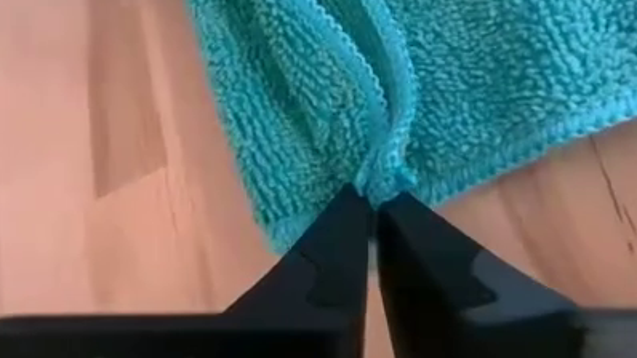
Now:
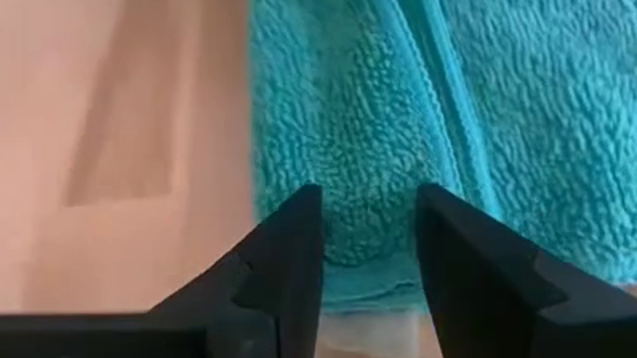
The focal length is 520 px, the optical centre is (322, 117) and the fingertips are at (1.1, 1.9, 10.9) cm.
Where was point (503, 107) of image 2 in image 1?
out of view
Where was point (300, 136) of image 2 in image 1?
[251, 95]
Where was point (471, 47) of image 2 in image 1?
out of view
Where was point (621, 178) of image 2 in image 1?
[564, 20]
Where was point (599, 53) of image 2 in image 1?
out of view
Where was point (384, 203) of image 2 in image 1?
[332, 145]
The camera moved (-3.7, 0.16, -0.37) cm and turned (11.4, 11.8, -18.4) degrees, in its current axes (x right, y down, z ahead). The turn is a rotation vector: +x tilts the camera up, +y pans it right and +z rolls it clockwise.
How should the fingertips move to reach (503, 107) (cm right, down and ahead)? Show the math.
In image 1: out of view, so can't triangulate
Depth ≈ 11.6 cm
Right of the camera = (x - centre x) * depth / focal length = (503 - 322) * 11.6 / 520 = 4.0 cm
Down from the camera = (y - centre y) * depth / focal length = (107 - 117) * 11.6 / 520 = -0.2 cm
From the fingertips = (right, down, depth) - fingertips = (4.0, -0.2, 11.6) - (1.1, 1.9, 10.9) = (2.9, -2.1, 0.7) cm
Between the fingers? maybe
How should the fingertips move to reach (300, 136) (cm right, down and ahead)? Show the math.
In image 1: (251, 95)
Lens distortion: small
Corrected for the turn = (251, 95) rotated by (-11.4, -11.8, 18.4) degrees = (132, 159)
Disparity in x = 132 - 300 = -168 px
Pixels from centre = 132 - 322 = -190 px
Depth = (focal length * move right - pixels from centre * move ahead) / disparity = (520 * (-3.7) - (-190) * (-0.37)) / (-168) = (-1924 - 70.3) / (-168) = -1994.3 / (-168) = 11.9 cm
Right of the camera = (x - centre x) * depth / focal length = (300 - 322) * 11.9 / 520 = -0.5 cm
Down from the camera = (y - centre y) * depth / focal length = (136 - 117) * 11.9 / 520 = 0.4 cm
From the fingertips = (right, down, depth) - fingertips = (-0.5, 0.4, 11.9) - (1.1, 1.9, 10.9) = (-1.6, -1.5, 1.0) cm
Between the fingers? maybe
